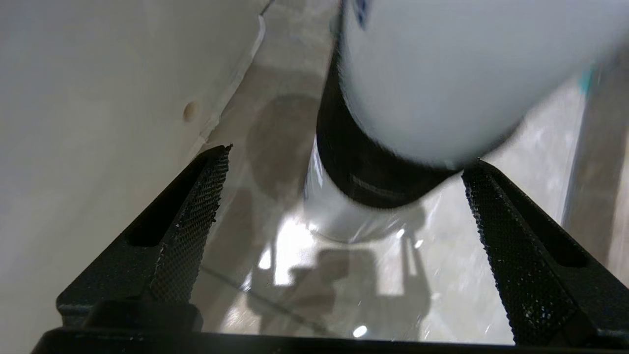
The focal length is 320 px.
Query: Which one is closer up, point (x=118, y=24) or point (x=217, y=39)? Tell me briefly.
Result: That's point (x=118, y=24).
Query: Let me know whether point (x=408, y=254) is farther from the camera than 0.3 meters.
Result: Nope.
Query: From the camera's point of view, which is nearer: point (x=49, y=291) or point (x=472, y=333)? Tell me briefly.
Result: Going with point (x=49, y=291).
Query: distance point (x=49, y=291) and point (x=118, y=24)
I need it in m. Tell me briefly.
Result: Roughly 0.148 meters in a straight line.
Query: Checking: how far is point (x=331, y=279) from my camera right now in m? Tell me briefly.
Result: I'd estimate 0.215 meters.
Query: What depth would a depth sensor at the camera report for point (x=341, y=266) in m? Tell me briefly.
Result: 0.218 meters or so.
